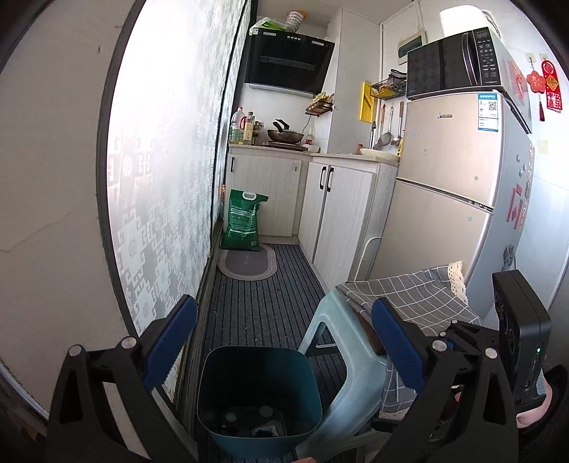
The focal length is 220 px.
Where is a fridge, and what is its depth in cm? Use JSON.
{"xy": [463, 183], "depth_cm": 39.5}
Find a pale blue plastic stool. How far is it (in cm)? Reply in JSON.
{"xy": [356, 402], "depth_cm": 26.9}
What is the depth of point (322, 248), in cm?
120.3
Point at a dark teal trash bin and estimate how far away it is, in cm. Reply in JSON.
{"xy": [261, 393], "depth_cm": 48.7}
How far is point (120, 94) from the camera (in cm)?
15.5
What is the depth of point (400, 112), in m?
1.18
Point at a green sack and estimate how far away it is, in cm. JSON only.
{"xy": [242, 235], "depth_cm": 148.4}
